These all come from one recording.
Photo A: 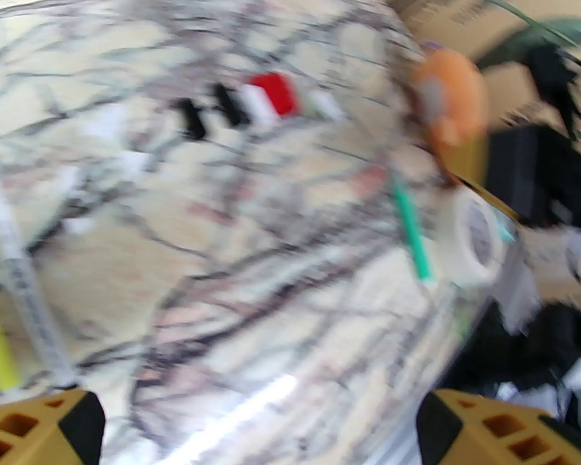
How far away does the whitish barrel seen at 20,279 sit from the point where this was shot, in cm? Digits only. 16.3
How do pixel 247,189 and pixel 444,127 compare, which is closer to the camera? pixel 247,189
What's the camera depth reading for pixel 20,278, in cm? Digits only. 16.3
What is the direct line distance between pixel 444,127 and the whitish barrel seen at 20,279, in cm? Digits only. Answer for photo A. 43.2
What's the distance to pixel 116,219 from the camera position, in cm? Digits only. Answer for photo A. 20.6
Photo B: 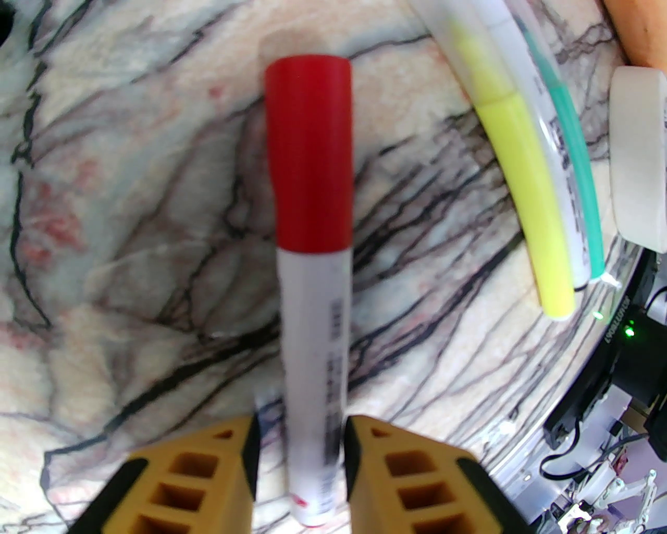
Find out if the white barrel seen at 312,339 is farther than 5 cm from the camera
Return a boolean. True
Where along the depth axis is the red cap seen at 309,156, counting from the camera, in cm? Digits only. 6.0
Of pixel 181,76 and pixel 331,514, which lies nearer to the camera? pixel 181,76
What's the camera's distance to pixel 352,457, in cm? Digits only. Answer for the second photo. 7.8
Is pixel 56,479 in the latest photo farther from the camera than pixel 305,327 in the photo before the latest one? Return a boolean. False
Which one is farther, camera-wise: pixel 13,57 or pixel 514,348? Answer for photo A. pixel 514,348
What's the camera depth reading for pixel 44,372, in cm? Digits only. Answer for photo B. 6.8
